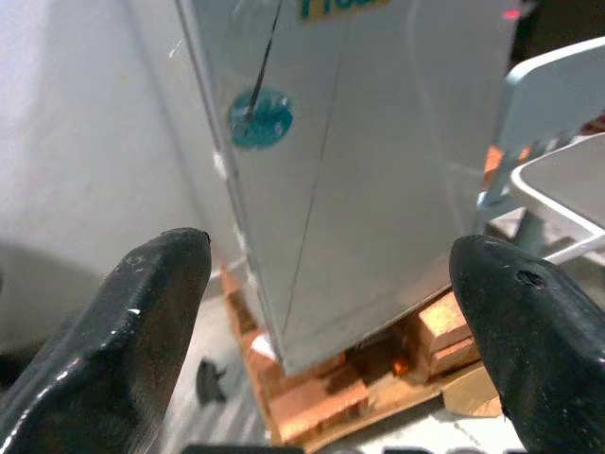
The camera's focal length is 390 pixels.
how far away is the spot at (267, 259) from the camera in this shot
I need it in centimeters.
50.4
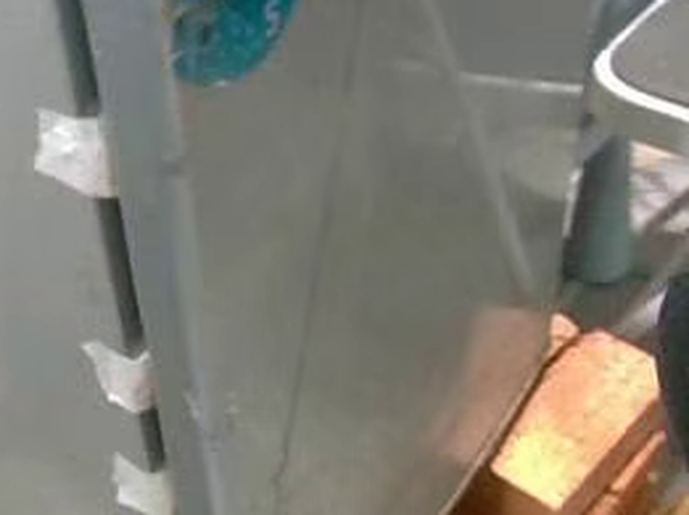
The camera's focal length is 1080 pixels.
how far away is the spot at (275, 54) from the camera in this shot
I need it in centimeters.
41.5
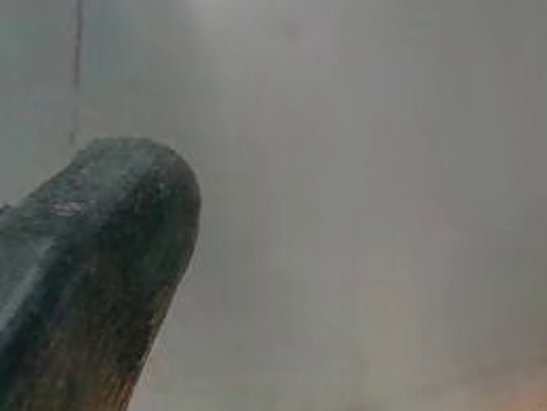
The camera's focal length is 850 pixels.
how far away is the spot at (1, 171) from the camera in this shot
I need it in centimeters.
48.7
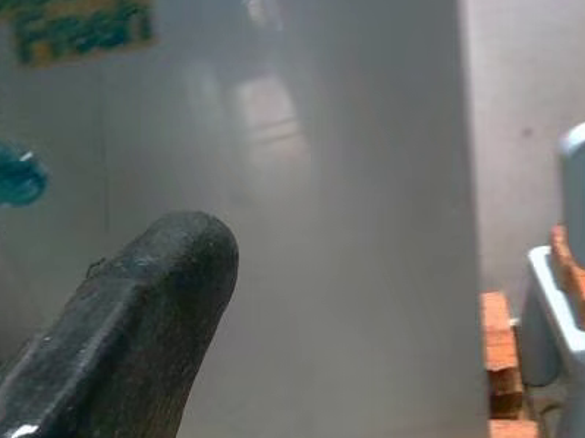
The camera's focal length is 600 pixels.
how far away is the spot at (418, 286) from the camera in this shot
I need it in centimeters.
54.4
